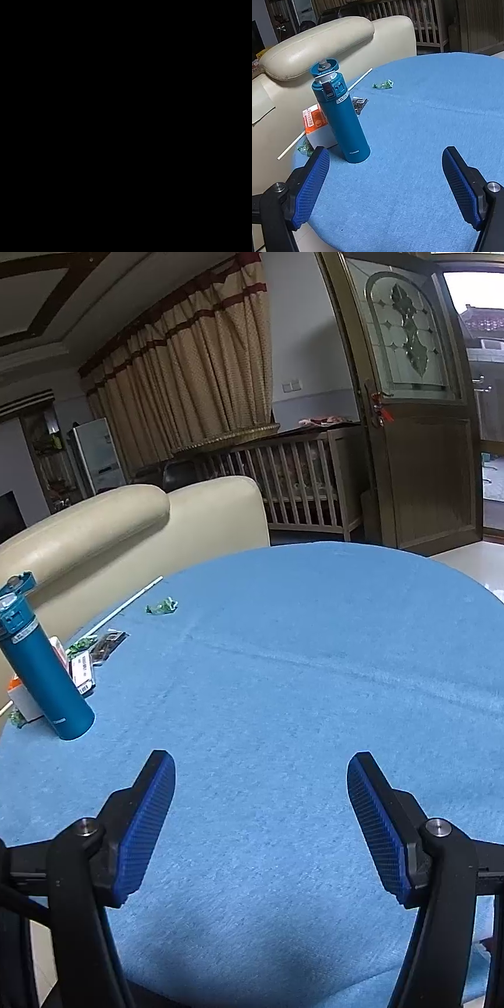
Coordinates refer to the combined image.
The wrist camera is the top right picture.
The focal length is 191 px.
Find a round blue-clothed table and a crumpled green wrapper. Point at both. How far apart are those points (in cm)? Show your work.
Round blue-clothed table: at (478, 135), depth: about 41.3 cm
Crumpled green wrapper: at (382, 84), depth: about 70.6 cm
Difference in the image plane: about 27.0 cm
Depth difference = 70.6 - 41.3 = 29.3 cm
Total distance = sqrt(difference in the image plane^2 + depth difference^2) = sqrt(27.0^2 + 29.3^2) = 39.8 cm
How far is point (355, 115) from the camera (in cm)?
39.4
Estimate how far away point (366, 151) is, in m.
0.43
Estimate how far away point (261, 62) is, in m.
0.60
